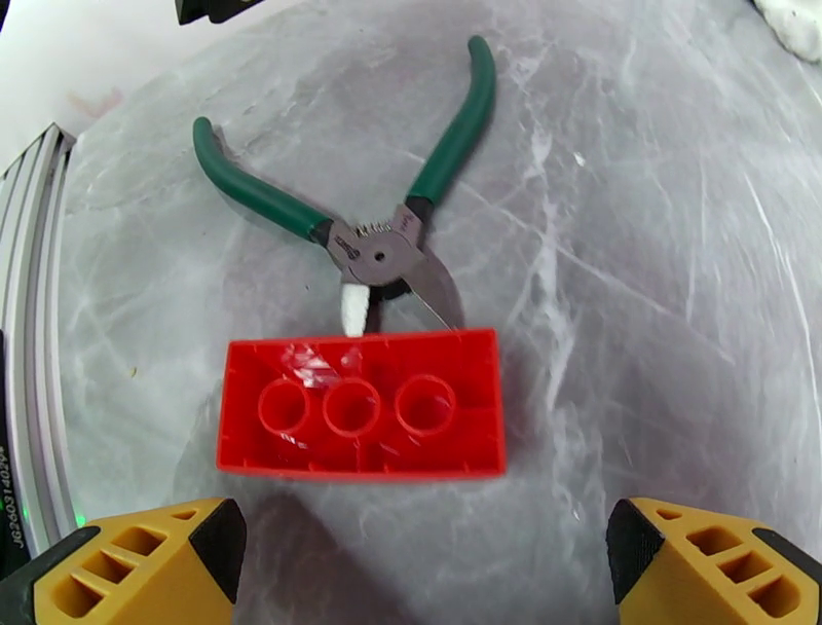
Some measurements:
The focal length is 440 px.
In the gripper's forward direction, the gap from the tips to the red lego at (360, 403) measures 0.016m.
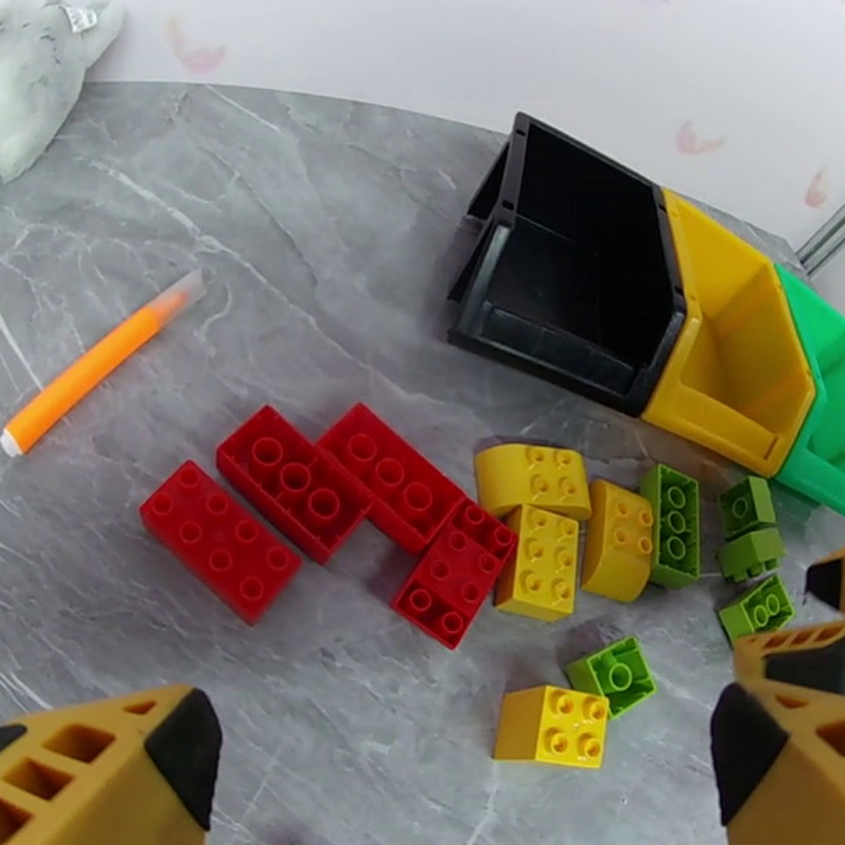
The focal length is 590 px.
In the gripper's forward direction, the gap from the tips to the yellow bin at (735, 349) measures 0.348m.
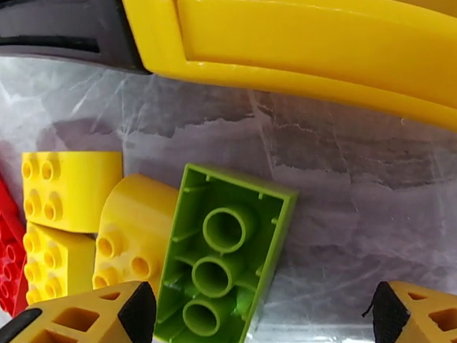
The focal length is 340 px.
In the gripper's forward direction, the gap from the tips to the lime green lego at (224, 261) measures 0.007m.
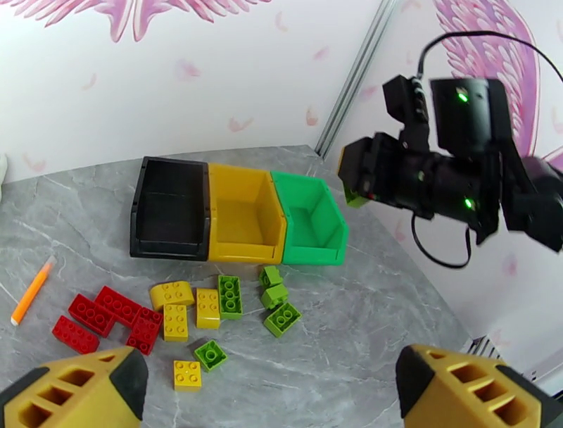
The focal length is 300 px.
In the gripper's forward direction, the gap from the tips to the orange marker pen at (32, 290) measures 0.168m.
